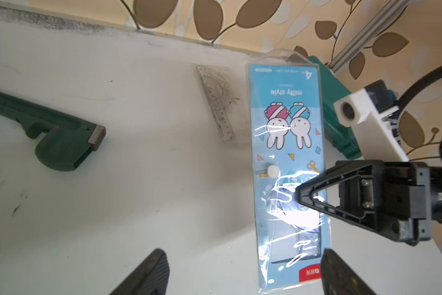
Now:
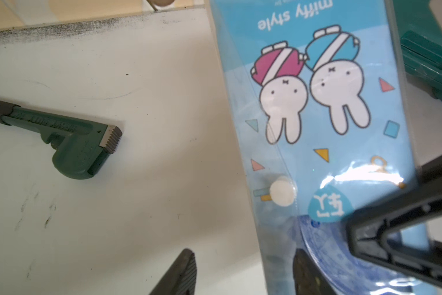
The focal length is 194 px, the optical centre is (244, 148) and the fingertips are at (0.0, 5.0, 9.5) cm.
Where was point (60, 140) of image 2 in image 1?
[43, 130]
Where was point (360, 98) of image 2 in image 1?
[308, 135]
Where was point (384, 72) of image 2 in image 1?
[317, 126]
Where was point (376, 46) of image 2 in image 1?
[315, 115]
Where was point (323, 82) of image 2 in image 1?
[295, 125]
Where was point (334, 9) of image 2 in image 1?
[302, 95]
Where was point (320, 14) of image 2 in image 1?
[296, 96]
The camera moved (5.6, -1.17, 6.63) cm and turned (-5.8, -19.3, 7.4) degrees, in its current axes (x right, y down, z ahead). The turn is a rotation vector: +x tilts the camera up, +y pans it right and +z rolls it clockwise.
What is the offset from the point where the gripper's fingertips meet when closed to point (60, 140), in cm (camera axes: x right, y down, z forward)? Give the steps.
In image 1: (43, 130)
Lens distortion: small
Corrected for the turn = (43, 130) rotated by (5.8, 19.3, -7.4) degrees = (144, 133)
Shift in x = 144 − 60 = 84 px
Pixels from centre = 144 − 244 = -100 px
Depth = (focal length × move right − pixels from centre × move ahead) / shift = (194 × 5.6 − (-100) × 6.63) / 84 = (1086.4 − (-663)) / 84 = 1749.4 / 84 = 20.8 cm
Right of the camera = (x − centre x) × depth / focal length = (60 − 244) × 20.8 / 194 = -19.7 cm
Down from the camera = (y − centre y) × depth / focal length = (140 − 148) × 20.8 / 194 = -0.9 cm
From the fingertips = (right, down, depth) − fingertips = (-19.7, -0.9, 20.8) − (0.0, 5.0, 9.5) = (-19.7, -5.9, 11.3) cm
Is that point where the fingertips would close? no
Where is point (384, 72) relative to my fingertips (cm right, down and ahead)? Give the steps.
In image 1: (317, 126)
Lens distortion: small, but non-square pixels can throw off triangulation
Depth ≈ 9.4 cm
Right of the camera ≈ 6.8 cm
Down from the camera ≈ -3.5 cm
From the fingertips = (right, down, depth) − fingertips = (6.8, -3.5, 9.4) − (0.0, 5.0, 9.5) = (6.8, -8.5, -0.1) cm
Is that point where the fingertips would close? no
